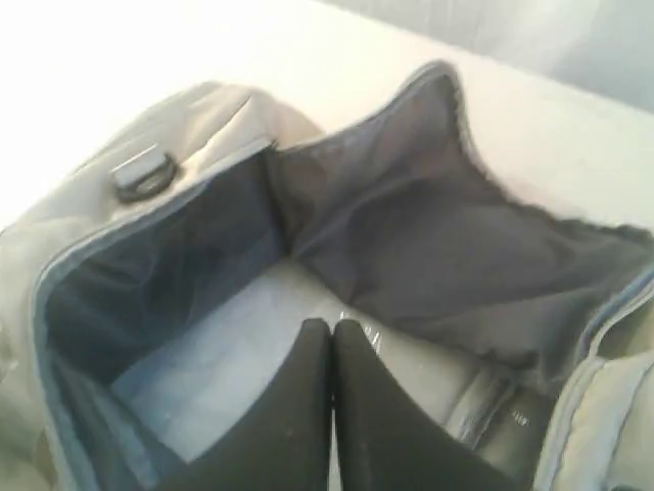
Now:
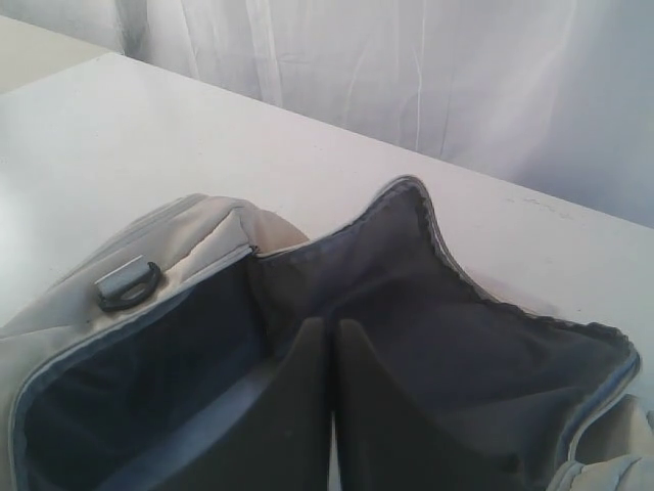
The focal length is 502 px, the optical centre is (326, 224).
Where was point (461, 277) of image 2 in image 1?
[487, 178]
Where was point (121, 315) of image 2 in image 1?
[137, 206]
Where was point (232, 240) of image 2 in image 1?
[249, 132]
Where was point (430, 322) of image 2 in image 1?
[454, 222]
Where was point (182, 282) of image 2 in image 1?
[198, 174]
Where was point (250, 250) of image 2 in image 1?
[269, 142]
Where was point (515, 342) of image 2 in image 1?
[542, 243]
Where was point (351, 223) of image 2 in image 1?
[376, 114]
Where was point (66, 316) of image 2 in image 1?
[83, 205]
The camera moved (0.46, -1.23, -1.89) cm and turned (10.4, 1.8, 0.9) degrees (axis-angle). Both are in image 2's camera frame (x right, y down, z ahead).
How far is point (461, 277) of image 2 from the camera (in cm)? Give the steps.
Match in image 1: (487, 178)
Lens distortion: small
With the camera's turn undone = (487, 178) rotated by (-10.4, -1.8, -0.9) degrees = (470, 267)
Parallax in y = 267 - 277 = -10 px
Pixels from centre = 267 - 224 = 43 px
Depth = (focal length · move down - pixels from centre · move ahead) / parallax = (502 · (-1.23) - 43 · (-1.89)) / (-10) = (-617.46 - (-81.27)) / (-10) = -536.19 / (-10) = 53.6 cm
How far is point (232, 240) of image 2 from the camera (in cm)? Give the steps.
Match in image 1: (249, 132)
Lens distortion: small
With the camera's turn undone = (249, 132) rotated by (-10.4, -1.8, -0.9) degrees = (233, 225)
Parallax in y = 225 - 240 = -15 px
Pixels from centre = 225 - 224 = 1 px
Depth = (focal length · move down - pixels from centre · move ahead) / parallax = (502 · (-1.23) - 1 · (-1.89)) / (-15) = (-617.46 - (-1.89)) / (-15) = -615.57 / (-15) = 41.0 cm
